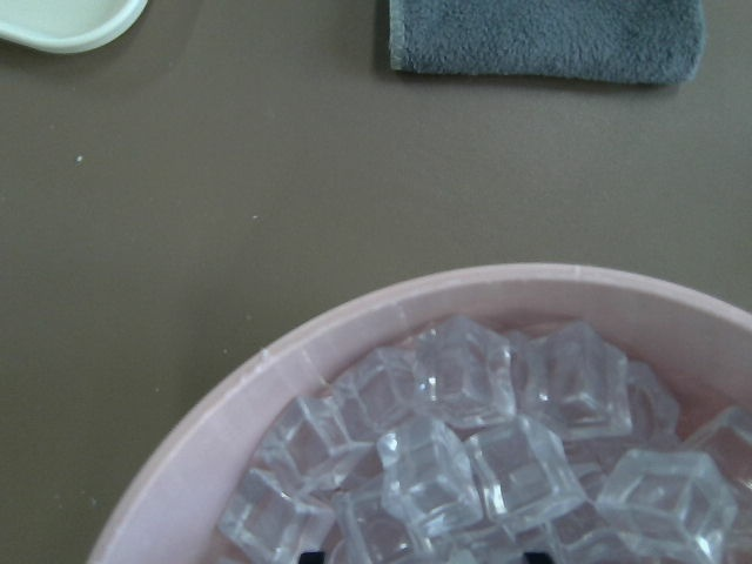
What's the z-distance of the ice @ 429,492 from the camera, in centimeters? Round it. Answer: 15 centimeters
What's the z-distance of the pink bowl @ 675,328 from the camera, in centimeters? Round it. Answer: 13 centimeters
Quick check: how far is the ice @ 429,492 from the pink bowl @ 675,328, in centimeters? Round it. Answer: 7 centimeters
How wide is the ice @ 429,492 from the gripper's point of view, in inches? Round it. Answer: 1 inch
